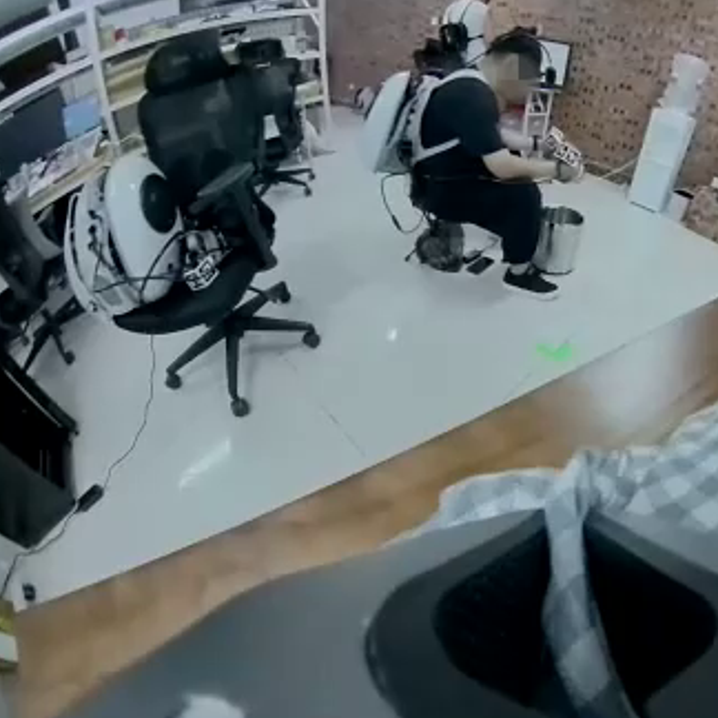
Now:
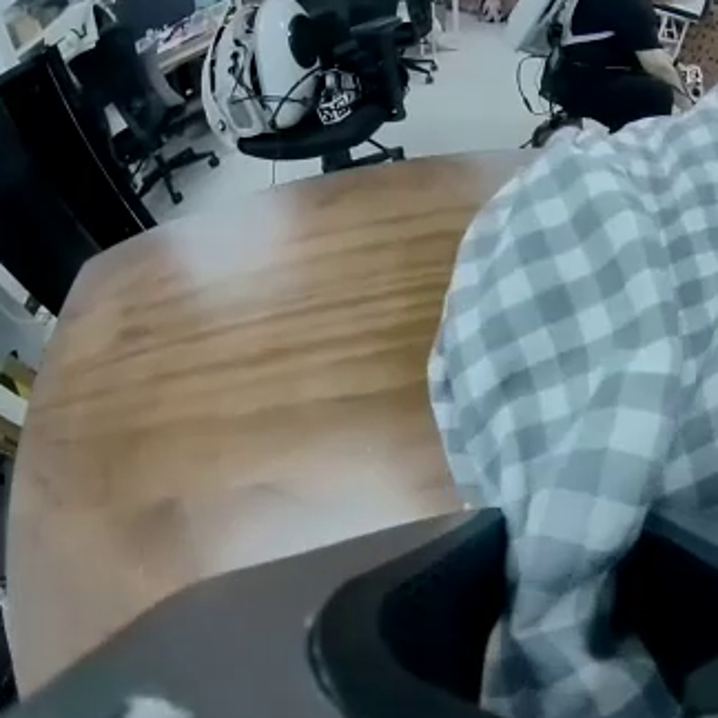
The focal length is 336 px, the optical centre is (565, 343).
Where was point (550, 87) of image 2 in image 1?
[418, 199]
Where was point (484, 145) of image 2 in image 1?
[365, 271]
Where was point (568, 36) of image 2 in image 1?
[419, 151]
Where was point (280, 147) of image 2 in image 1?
[155, 320]
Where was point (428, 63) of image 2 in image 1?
[305, 172]
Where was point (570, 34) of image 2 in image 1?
[421, 148]
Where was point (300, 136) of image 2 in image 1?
[172, 307]
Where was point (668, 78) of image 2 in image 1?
[524, 175]
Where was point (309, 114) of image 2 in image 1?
[176, 283]
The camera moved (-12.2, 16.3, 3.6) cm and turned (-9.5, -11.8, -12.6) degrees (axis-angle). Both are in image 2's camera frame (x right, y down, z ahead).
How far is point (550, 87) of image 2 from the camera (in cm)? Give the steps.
Same point in image 1: (418, 199)
Lens distortion: too large to triangulate
Depth ≈ 119.9 cm
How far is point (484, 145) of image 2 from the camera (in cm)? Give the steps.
Same point in image 1: (365, 271)
Lens distortion: too large to triangulate
Depth ≈ 149.4 cm
